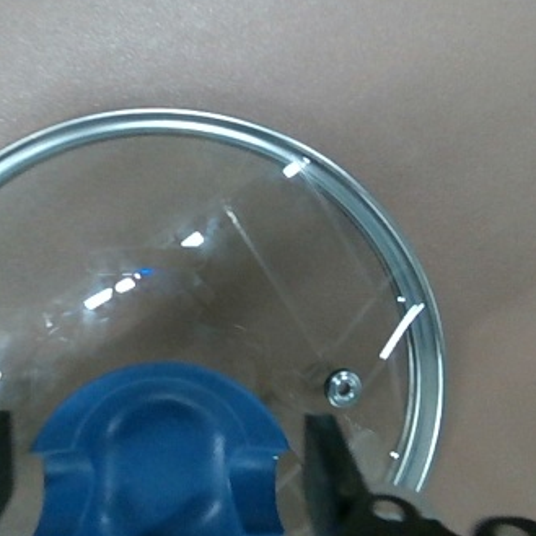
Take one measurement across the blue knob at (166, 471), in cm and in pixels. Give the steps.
Real span ≈ 5.5 cm
Edges: (43, 471), (276, 471)
Apparent span = 276 - 43 = 233 px
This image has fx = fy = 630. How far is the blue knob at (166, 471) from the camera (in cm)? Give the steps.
Distance from the camera = focal length × real span / apparent span = 630 × 5.5 / 233 = 14.9 cm
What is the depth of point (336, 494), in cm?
11.7
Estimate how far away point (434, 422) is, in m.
0.20
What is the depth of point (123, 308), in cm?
18.9
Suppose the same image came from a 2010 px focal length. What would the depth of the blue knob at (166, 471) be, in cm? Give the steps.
Distance from the camera = focal length × real span / apparent span = 2010 × 5.5 / 233 = 47.4 cm
